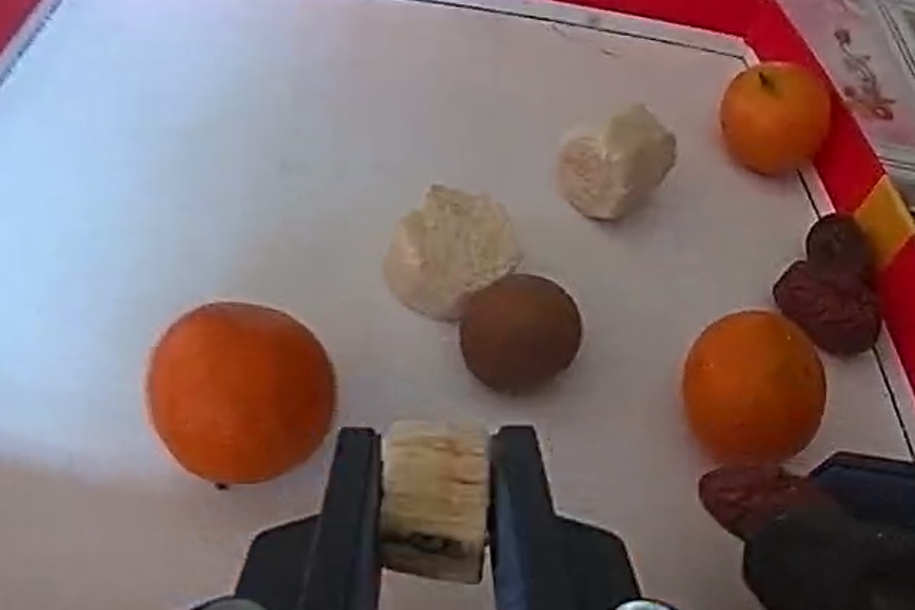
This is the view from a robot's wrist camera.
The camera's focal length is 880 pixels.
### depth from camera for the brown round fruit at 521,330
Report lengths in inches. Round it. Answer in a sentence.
The distance between the lens and the brown round fruit at 521,330 is 7 in.

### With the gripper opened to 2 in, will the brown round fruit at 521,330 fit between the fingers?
Yes

